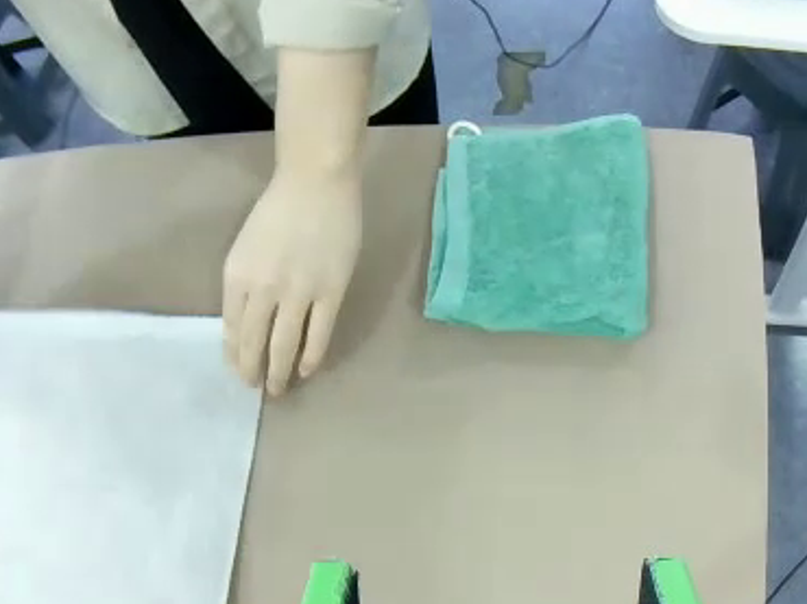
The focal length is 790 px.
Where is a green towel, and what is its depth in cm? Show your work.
Pixel: (541, 212)
Opposite edges: (433, 220), (646, 227)
Apparent span = sqrt((646 - 433)^2 + (227 - 220)^2) = 213 px
True span: about 16.9 cm
Distance from the camera = focal length * true span / apparent span = 790 * 16.9 / 213 = 62.7 cm
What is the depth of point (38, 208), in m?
0.711
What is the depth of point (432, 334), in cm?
60.3
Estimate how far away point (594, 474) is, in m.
0.553
